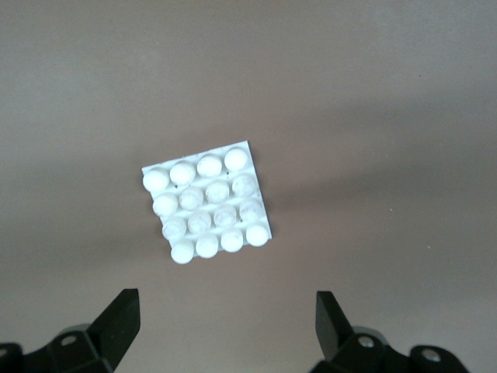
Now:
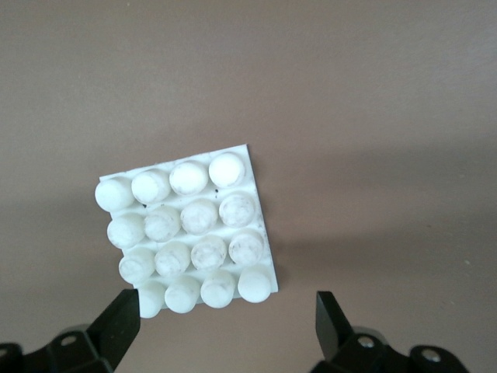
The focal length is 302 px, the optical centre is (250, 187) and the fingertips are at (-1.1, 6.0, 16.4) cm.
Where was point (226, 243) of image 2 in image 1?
[235, 208]
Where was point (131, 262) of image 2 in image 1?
[171, 226]
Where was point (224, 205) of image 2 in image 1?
[236, 183]
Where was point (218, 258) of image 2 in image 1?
[233, 218]
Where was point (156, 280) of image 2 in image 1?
[189, 237]
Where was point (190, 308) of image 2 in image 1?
[214, 254]
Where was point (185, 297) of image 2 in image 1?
[211, 246]
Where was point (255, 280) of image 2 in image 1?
[257, 231]
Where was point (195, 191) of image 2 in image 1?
[215, 175]
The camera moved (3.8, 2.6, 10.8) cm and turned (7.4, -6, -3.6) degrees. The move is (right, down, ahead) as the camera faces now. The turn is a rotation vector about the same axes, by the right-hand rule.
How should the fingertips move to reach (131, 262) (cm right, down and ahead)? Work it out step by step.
Same point in image 1: (171, 226)
Lens distortion: small
Corrected for the turn = (171, 226) rotated by (-7.4, 6, 3.6) degrees = (199, 261)
Parallax in x = 199 - 131 = 68 px
Pixels from centre = 199 - 250 = -51 px
Depth = (focal length × move right - pixels from centre × move ahead) / parallax = (302 × 3.8 - (-51) × 10.8) / 68 = (1147.6 - (-550.8)) / 68 = 1698.4 / 68 = 25.0 cm
Right of the camera = (x - centre x) × depth / focal length = (131 - 250) × 25.0 / 302 = -9.9 cm
Down from the camera = (y - centre y) × depth / focal length = (262 - 187) × 25.0 / 302 = 6.2 cm
Offset = (right, down, depth) - fingertips = (-9.9, 6.2, 25.0) - (-1.1, 6.0, 16.4) = (-8.8, 0.2, 8.6) cm
Between the fingers? no
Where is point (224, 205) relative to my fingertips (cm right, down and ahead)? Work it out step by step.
Same point in image 1: (236, 183)
Lens distortion: small
Corrected for the turn = (236, 183) rotated by (-7.4, 6, 3.6) degrees = (267, 222)
Parallax in x = 267 - 224 = 43 px
Pixels from centre = 267 - 250 = 17 px
Depth = (focal length × move right - pixels from centre × move ahead) / parallax = (302 × 3.8 - 17 × 10.8) / 43 = (1147.6 - 183.6) / 43 = 964 / 43 = 22.4 cm
Right of the camera = (x - centre x) × depth / focal length = (224 - 250) × 22.4 / 302 = -1.9 cm
Down from the camera = (y - centre y) × depth / focal length = (205 - 187) × 22.4 / 302 = 1.3 cm
Offset = (right, down, depth) - fingertips = (-1.9, 1.3, 22.4) - (-1.1, 6.0, 16.4) = (-0.8, -4.7, 6.0) cm
Between the fingers? no
